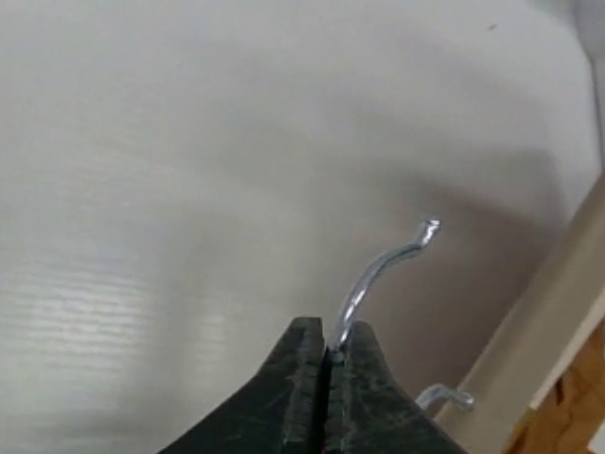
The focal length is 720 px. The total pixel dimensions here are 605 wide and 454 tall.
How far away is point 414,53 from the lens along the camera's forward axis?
0.352m

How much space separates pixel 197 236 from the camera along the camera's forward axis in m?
0.263

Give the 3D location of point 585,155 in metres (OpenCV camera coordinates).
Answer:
(0.179, -0.045, 0.439)

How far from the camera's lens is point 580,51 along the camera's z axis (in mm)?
454

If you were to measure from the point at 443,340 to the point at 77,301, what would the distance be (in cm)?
17.3

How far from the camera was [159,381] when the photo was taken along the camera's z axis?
245 mm

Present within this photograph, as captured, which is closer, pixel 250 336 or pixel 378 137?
pixel 250 336

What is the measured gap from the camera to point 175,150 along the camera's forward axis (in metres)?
0.263

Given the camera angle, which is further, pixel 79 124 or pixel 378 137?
pixel 378 137

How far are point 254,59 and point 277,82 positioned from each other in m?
0.014

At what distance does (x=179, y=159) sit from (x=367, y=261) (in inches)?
3.75

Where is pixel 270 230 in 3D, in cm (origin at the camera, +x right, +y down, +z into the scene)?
(-1.2, 0.2, 28.3)

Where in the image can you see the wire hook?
[372, 272]

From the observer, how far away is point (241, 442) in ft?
0.274

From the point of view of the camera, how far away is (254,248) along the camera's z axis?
0.276 meters

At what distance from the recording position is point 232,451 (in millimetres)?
81

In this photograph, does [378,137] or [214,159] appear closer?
[214,159]

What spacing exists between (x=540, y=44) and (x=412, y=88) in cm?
12.7
